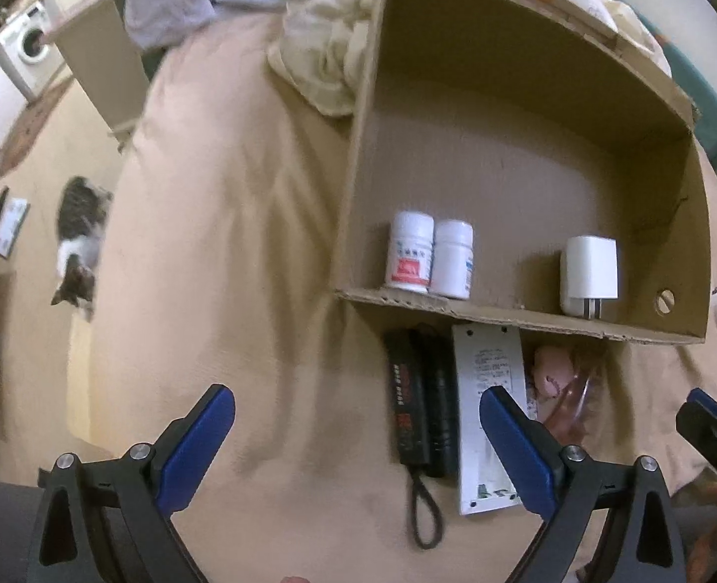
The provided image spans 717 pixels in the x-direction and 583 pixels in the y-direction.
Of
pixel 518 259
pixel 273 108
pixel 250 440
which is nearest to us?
pixel 250 440

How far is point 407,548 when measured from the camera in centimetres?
14.7

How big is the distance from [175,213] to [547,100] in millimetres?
310

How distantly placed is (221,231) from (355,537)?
0.221 meters

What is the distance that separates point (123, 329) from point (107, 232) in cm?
9.1

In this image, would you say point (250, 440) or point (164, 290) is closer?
point (250, 440)

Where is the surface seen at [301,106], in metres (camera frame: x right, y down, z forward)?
(-0.049, -0.160, 0.228)

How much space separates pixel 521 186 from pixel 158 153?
1.008 feet

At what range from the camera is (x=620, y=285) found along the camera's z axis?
0.209m

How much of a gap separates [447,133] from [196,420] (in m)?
0.230

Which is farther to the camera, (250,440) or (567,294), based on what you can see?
(567,294)

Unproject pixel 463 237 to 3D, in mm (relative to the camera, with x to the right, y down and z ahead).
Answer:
(65, -33, 180)

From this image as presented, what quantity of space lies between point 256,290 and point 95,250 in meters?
0.876

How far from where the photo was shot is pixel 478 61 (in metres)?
0.164

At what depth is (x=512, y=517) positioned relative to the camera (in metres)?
0.156

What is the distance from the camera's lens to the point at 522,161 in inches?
8.07

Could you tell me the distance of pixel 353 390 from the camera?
174mm

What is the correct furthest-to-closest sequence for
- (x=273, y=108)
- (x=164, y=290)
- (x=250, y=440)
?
(x=273, y=108) → (x=164, y=290) → (x=250, y=440)

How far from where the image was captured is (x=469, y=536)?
150 millimetres

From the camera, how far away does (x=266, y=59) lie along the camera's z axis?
0.814ft

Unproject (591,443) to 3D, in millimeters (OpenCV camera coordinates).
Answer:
(190, 123, 173)

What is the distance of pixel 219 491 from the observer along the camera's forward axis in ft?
0.484

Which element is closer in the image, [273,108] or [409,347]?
[409,347]
